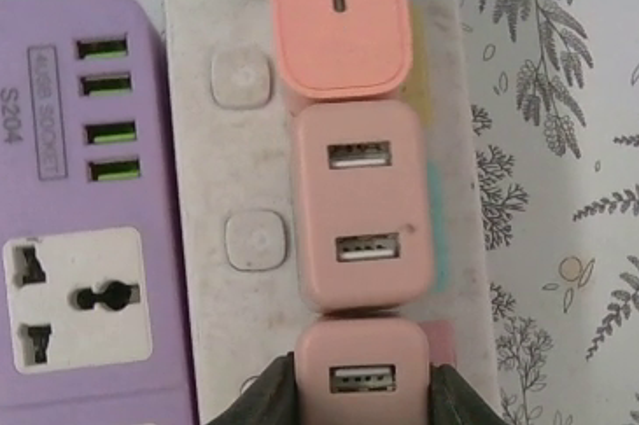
Question: If a plate must go to the right of both the pink USB plug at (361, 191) and the white socket strip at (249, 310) in the image, which one must it go beside, the pink USB plug or the white socket strip?
Answer: The pink USB plug.

Question: If you listed the objects in the order a Hebrew reader scans a line, which comes last, the white socket strip or the pink USB plug?
Answer: The white socket strip.

Question: If detections are sorted by top-left-origin y in ascending order, which comes first, the pink USB plug or the white socket strip?
Answer: The pink USB plug.

